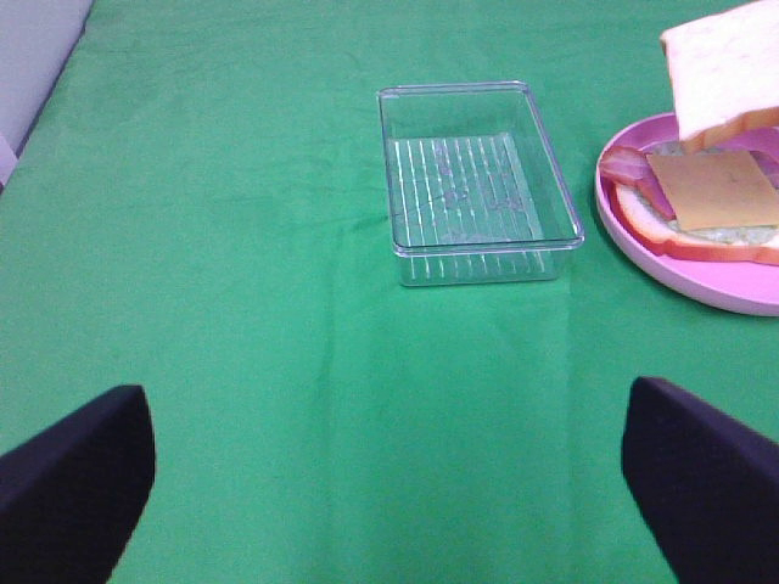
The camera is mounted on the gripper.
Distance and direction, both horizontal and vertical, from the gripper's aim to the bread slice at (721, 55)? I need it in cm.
22.7 centimeters right; 6.0 centimeters up

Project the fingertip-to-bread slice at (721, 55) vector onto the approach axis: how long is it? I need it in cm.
~32.3 centimeters

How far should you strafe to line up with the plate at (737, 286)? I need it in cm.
26.0 centimeters right

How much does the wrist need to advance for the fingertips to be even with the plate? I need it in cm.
~30.3 centimeters

